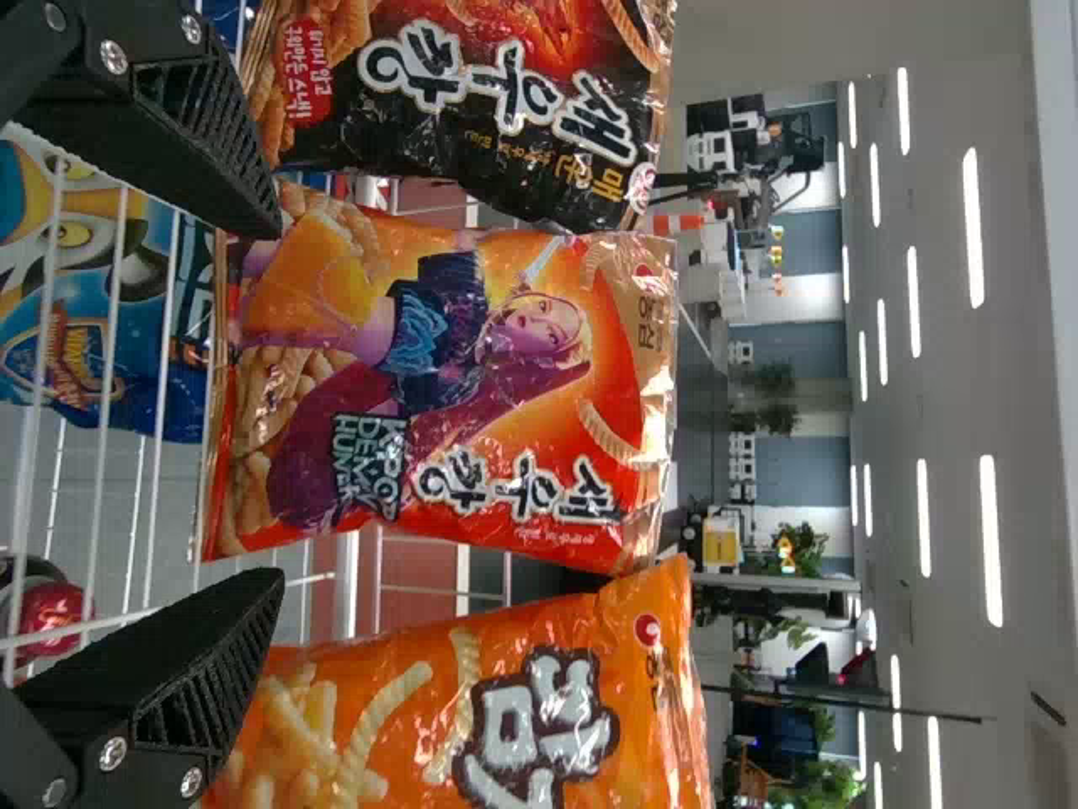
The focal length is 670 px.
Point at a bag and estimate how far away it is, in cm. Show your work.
Pixel: (465, 386)
Opposite edges: (217, 370), (673, 391)
Apparent span = sqrt((673 - 217)^2 + (391 - 370)^2) = 456 px
Physical span ≈ 20.7 cm
Distance from the camera = focal length * physical span / apparent span = 670 * 20.7 / 456 = 30.4 cm
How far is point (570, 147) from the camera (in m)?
0.32
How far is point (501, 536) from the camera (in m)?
0.30
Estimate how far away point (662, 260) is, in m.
0.34
